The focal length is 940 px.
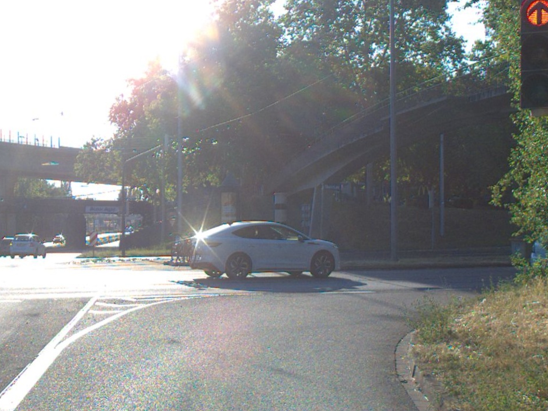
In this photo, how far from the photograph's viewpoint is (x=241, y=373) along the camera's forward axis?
9897 millimetres

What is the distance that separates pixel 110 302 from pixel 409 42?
58517 mm

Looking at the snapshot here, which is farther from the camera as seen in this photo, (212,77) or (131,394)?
(212,77)

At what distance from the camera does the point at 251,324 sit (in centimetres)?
1496

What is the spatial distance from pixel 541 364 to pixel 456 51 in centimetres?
7045

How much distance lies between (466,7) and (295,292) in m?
11.7

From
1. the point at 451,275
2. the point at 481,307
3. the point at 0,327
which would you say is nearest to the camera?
the point at 0,327

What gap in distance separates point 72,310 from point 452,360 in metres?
8.76

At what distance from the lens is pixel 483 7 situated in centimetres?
1295

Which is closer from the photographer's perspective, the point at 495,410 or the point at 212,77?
the point at 495,410

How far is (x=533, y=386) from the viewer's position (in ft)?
27.1

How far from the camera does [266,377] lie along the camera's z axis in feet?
32.1

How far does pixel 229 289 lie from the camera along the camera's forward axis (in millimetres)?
23029

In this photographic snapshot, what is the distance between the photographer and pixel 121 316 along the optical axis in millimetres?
15904

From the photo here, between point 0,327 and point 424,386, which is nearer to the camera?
point 424,386

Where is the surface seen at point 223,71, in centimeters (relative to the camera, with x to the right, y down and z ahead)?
(-416, -1055, 7811)

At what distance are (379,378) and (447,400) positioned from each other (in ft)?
6.04

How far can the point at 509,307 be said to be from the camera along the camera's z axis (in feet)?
49.4

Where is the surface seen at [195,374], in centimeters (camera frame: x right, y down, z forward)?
(-82, 169, 981)

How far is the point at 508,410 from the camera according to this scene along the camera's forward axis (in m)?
6.72

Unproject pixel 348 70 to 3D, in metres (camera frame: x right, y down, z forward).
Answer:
(6.13, -10.74, 79.74)

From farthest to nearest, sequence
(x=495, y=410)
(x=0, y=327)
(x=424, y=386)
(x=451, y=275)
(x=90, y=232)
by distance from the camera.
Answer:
(x=90, y=232) > (x=451, y=275) > (x=0, y=327) > (x=424, y=386) > (x=495, y=410)

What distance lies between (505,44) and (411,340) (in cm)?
403
